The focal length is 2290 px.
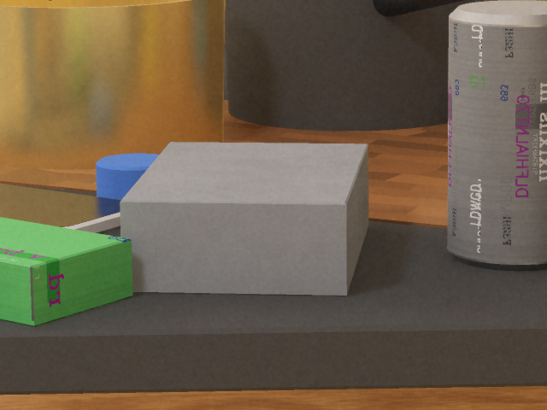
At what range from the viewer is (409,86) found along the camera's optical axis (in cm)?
145.0

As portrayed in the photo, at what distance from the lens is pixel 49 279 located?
99.6 centimetres

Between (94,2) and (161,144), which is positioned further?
(94,2)

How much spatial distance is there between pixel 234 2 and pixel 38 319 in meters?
0.524

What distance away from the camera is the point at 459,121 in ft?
3.554

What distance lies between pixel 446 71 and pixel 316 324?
0.500 meters

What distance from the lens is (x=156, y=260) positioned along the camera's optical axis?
1.045 meters

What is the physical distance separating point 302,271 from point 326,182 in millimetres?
57

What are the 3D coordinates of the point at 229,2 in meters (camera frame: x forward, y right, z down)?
(1.488, -0.029, -0.132)

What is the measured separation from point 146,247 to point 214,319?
0.061 m

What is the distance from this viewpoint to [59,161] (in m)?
1.334

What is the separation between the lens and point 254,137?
4.699 feet

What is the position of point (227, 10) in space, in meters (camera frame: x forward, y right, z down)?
(1.493, -0.030, -0.127)

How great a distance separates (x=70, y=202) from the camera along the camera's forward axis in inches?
47.61

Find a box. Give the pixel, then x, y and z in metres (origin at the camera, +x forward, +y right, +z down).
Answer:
(249,219), at (1.036, -0.011, 0.006)

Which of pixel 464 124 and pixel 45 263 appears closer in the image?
pixel 45 263

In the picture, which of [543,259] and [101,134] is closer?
[543,259]

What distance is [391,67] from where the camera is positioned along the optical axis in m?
1.442
